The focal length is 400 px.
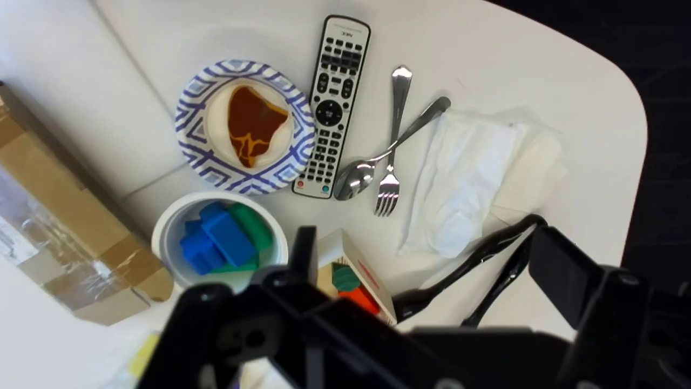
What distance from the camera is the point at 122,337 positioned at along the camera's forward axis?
22.69 inches

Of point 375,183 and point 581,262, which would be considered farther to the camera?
point 375,183

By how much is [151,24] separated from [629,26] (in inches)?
58.49

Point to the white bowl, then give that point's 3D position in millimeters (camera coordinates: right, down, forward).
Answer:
(157, 238), at (-214, 48, 444)

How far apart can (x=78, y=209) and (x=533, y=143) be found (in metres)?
0.527

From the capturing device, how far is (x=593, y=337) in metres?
0.084

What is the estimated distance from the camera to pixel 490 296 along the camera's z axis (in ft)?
1.925

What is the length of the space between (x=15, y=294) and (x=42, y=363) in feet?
0.406

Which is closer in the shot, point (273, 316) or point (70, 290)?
point (273, 316)

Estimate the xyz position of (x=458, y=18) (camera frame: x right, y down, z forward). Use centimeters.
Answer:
(11.9, -19.5, 43.4)

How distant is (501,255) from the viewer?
0.569 meters

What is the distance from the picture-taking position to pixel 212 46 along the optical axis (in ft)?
1.406

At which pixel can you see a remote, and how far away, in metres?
(332,114), 0.445 metres

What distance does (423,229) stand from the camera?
543 mm

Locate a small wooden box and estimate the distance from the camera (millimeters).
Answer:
(367,270), 531 millimeters

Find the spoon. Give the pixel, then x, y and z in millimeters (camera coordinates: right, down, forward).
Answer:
(354, 180), at (7, -20, 492)

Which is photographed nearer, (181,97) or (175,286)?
(181,97)

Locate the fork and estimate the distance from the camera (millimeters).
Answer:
[388, 191], 507 millimeters

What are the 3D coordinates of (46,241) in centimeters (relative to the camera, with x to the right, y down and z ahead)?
(-32.9, 4.9, 43.1)

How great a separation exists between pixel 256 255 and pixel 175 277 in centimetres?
9.8

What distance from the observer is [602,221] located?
1.829 feet

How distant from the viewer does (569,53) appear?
459mm
